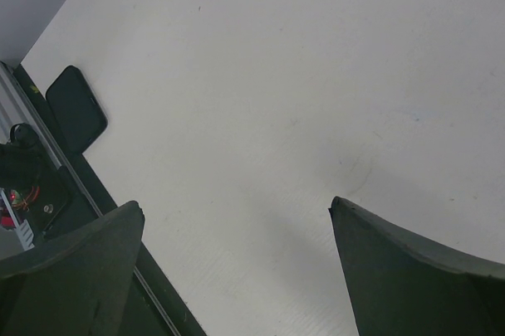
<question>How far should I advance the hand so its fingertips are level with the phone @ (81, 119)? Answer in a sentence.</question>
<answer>Depth-wise, along the approach, the phone @ (81, 119) lies in front of the fingers by 28.4 centimeters.</answer>
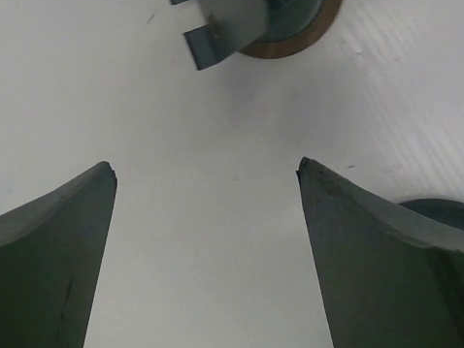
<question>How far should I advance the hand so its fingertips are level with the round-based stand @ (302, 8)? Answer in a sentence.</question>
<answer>Depth-wise, along the approach, the round-based stand @ (302, 8) lies in front of the fingers by 12.4 centimeters.</answer>
